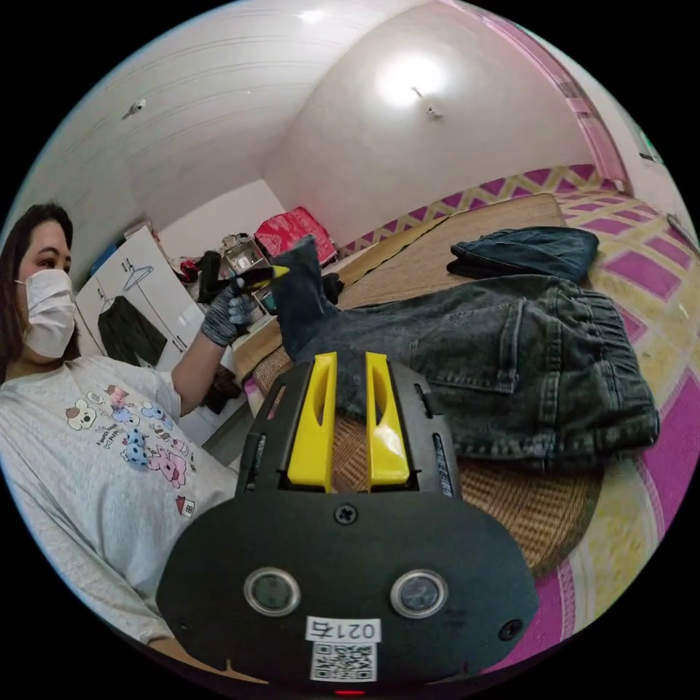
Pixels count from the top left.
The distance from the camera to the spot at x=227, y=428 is two hundred twenty-four centimetres.
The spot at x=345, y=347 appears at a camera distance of forty-three centimetres.
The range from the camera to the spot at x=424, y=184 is one hundred thirty-six centimetres.
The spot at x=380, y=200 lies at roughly one hundred seventy-six centimetres from the camera.
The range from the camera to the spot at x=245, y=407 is two hundred forty centimetres.
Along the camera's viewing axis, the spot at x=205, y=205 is two hundred eleven centimetres out.
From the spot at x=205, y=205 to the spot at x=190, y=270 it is one hundred seventeen centimetres.
